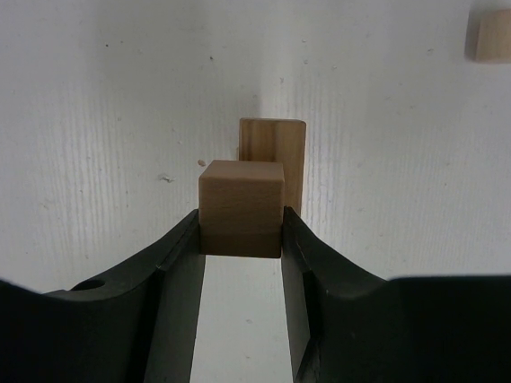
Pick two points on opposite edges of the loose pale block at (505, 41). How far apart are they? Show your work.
Actual size ≈ 3.1 cm
Edges: (505, 63), (507, 9)
Size in the image = sqrt((507 - 505)^2 + (63 - 9)^2) = 54 px
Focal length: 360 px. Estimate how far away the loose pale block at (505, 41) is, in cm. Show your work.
Distance = focal length * actual size / size in the image = 360 * 3.1 / 54 = 20.7 cm
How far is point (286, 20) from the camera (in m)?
0.230
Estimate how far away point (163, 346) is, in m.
0.080
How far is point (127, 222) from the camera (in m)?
0.254
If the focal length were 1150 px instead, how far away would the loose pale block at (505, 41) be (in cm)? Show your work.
Distance = focal length * actual size / size in the image = 1150 * 3.1 / 54 = 66.0 cm
